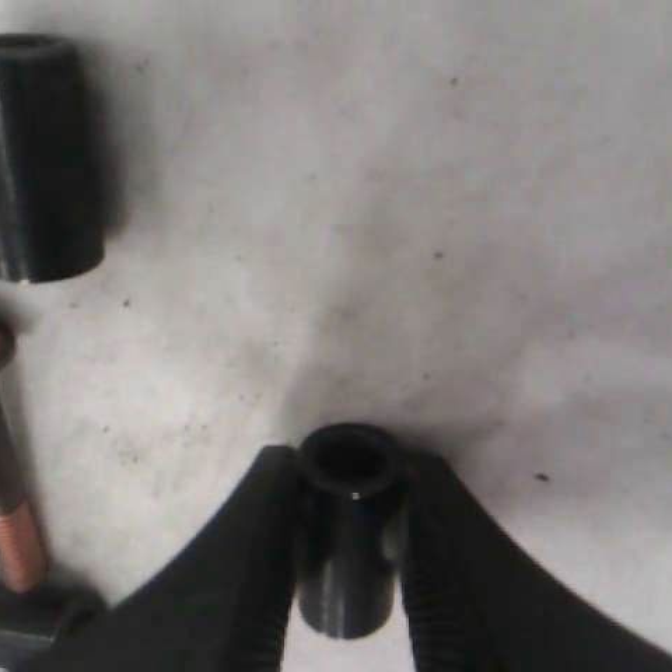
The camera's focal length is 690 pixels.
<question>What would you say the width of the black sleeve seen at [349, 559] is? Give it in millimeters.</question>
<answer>16</answer>
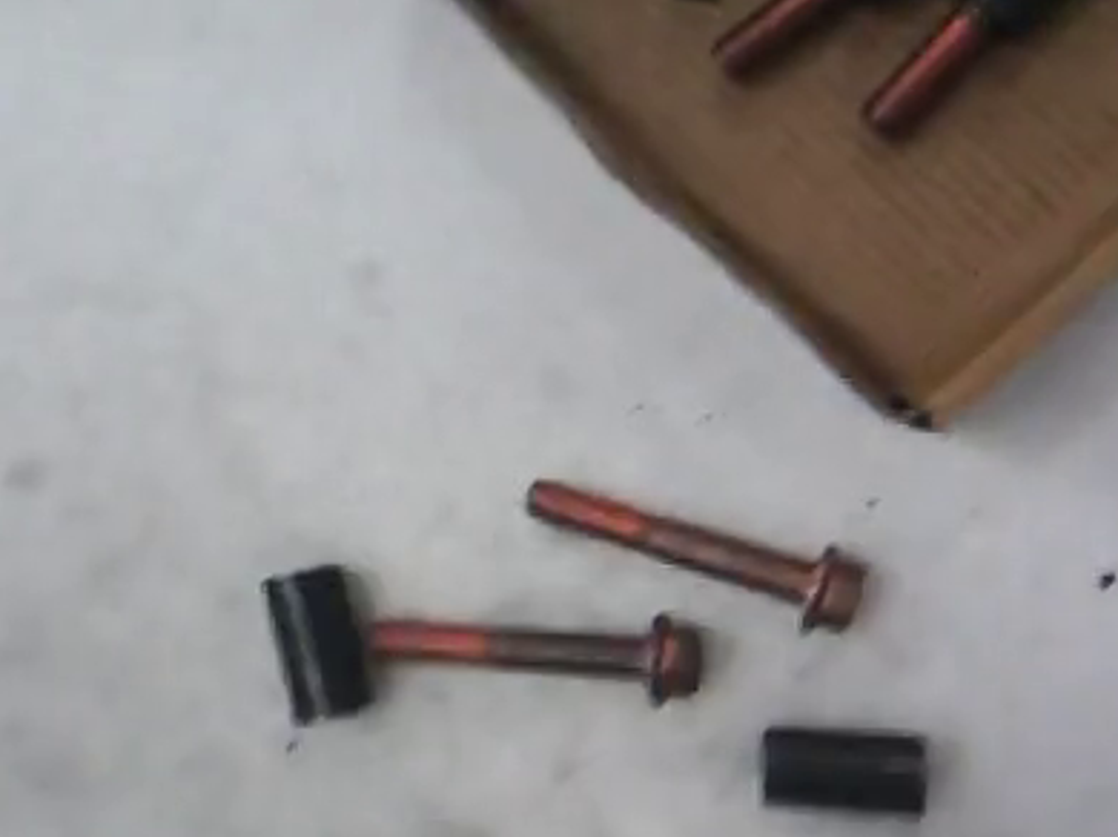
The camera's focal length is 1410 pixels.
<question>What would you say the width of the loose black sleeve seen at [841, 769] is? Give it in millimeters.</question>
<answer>17</answer>
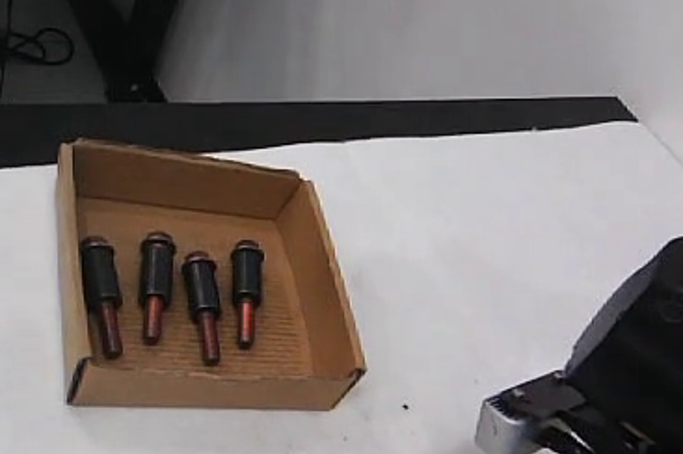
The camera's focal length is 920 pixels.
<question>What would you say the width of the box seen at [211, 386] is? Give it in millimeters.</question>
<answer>159</answer>
